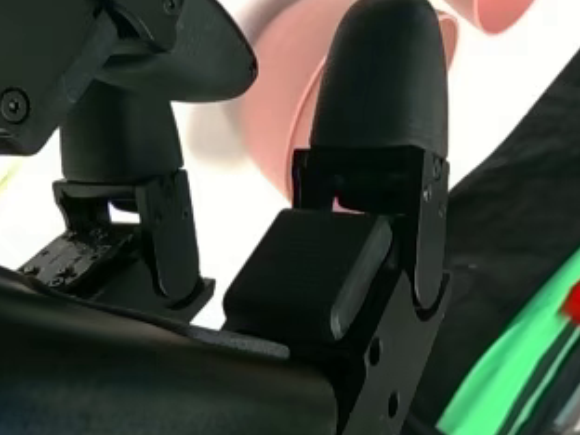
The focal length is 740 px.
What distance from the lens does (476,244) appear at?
37.14 inches

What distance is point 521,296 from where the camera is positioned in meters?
0.898

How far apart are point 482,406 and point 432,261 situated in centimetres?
82.6

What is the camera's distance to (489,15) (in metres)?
0.444

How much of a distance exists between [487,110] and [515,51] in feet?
0.191

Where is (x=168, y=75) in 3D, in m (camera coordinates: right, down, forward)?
(-0.018, -0.021, 0.109)

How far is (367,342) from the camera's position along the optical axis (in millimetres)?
112

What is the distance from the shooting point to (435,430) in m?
0.834

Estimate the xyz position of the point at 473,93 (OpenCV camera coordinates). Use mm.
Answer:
(155, -105, 610)

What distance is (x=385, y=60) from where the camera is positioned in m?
0.135

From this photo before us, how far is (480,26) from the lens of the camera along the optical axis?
406 millimetres

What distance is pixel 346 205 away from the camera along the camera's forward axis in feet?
0.443

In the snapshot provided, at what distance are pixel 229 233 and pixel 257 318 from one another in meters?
0.326

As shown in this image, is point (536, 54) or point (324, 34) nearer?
point (324, 34)

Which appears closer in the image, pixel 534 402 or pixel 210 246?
pixel 210 246

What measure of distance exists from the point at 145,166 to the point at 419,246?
0.158 feet

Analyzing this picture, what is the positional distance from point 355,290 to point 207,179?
28.2 centimetres

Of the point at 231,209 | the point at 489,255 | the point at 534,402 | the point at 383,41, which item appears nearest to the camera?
the point at 383,41

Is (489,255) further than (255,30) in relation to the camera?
Yes

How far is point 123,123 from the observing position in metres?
0.117

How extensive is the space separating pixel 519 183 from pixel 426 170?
2.926 ft

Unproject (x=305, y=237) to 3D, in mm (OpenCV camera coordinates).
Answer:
(3, 3, 121)

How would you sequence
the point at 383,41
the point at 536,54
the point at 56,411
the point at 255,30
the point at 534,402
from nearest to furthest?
the point at 56,411 < the point at 383,41 < the point at 255,30 < the point at 536,54 < the point at 534,402
